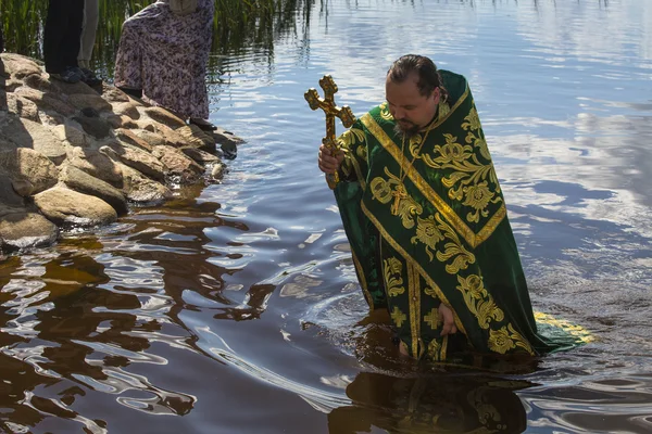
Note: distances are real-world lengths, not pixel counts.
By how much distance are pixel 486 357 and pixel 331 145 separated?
1.18 metres

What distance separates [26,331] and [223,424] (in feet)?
4.39

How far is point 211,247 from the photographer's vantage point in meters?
6.41

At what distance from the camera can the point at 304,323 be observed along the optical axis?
5.23 metres

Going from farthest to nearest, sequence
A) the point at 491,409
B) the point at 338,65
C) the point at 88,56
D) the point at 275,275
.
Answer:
the point at 338,65 → the point at 88,56 → the point at 275,275 → the point at 491,409

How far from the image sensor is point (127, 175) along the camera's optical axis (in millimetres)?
7637

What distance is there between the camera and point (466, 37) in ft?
56.1

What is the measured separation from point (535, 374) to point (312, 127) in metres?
6.15

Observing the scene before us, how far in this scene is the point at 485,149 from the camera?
441 centimetres

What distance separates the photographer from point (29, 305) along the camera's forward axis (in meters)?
5.14

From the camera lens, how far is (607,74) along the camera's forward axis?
13555mm

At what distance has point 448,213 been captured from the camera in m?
4.37

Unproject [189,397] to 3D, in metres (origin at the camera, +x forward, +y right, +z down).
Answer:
(4.21, -0.56, 0.75)

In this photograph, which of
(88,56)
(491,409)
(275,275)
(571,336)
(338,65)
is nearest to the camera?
(491,409)

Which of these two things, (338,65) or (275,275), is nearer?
(275,275)

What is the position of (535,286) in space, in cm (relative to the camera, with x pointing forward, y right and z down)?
(591, 121, 41)

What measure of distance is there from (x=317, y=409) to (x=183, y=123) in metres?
5.59

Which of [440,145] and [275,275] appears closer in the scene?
[440,145]

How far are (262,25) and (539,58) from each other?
18.5 ft

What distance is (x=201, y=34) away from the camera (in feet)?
31.1

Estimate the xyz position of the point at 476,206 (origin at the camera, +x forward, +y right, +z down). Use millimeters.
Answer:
(4352, 643, -44)

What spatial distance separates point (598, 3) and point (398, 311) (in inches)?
782

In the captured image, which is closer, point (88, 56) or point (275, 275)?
point (275, 275)
